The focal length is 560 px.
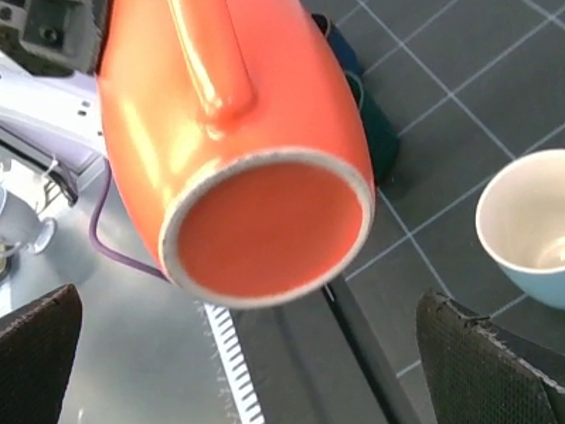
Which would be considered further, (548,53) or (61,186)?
(61,186)

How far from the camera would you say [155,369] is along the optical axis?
0.61 meters

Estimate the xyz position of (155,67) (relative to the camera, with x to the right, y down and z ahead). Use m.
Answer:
(-0.035, -0.039, 0.150)

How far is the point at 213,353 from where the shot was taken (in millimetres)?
568

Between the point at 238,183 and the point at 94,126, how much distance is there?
0.43 metres

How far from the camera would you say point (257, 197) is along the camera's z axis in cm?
14.0

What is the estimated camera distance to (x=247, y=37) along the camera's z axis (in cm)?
14.7

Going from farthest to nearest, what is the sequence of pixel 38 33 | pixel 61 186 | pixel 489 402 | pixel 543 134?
pixel 61 186
pixel 543 134
pixel 38 33
pixel 489 402

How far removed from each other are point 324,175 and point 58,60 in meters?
0.14

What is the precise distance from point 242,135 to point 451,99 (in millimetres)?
462

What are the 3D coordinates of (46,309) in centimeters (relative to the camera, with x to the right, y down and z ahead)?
(-5.4, 2.2, 12.3)

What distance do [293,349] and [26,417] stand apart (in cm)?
41.9

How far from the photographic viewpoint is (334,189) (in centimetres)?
14.0

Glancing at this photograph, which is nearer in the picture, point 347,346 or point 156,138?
point 156,138

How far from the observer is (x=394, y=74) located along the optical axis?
1.990 ft

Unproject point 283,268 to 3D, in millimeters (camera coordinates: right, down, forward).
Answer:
(0, 16, 158)

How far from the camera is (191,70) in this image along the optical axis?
12.7 centimetres

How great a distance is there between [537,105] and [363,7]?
278 millimetres

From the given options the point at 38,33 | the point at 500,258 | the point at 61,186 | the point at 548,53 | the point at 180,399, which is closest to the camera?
the point at 38,33

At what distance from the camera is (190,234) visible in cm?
13.8

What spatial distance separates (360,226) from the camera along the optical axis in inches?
5.91

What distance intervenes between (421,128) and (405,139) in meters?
0.02

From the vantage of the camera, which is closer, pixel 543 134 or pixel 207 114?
pixel 207 114
